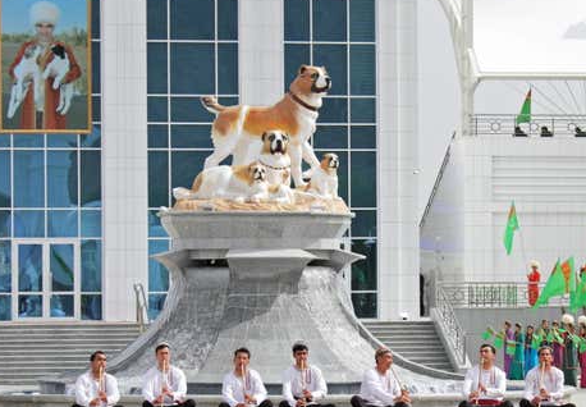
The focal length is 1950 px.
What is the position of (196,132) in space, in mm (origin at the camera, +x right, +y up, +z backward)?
(-2981, 2191, -60264)

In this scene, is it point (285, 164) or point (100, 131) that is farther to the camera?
point (100, 131)

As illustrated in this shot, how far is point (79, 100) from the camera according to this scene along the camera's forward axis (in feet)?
198

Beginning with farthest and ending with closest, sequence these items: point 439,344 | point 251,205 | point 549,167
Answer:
point 549,167
point 439,344
point 251,205

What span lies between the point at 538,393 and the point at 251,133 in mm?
9927

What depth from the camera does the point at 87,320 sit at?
5942cm

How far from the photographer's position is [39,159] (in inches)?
2364

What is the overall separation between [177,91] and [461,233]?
11213 millimetres

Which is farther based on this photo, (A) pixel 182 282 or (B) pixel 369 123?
(B) pixel 369 123

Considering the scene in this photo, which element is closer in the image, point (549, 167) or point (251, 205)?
point (251, 205)

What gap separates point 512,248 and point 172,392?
42.4m

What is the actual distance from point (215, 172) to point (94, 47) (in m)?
31.2

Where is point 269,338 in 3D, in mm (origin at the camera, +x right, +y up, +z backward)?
(-349, -1988, -28696)

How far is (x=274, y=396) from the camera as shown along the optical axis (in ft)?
87.8

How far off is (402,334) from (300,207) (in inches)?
993

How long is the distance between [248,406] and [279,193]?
795 centimetres

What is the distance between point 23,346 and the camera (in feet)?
171

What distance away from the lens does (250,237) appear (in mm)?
29235

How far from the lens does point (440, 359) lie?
171 feet

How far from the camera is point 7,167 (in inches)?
2362

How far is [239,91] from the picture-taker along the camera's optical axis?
60.4m

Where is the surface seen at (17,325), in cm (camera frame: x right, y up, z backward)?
(-768, -341, -5445)

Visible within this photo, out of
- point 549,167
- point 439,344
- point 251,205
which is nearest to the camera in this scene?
point 251,205
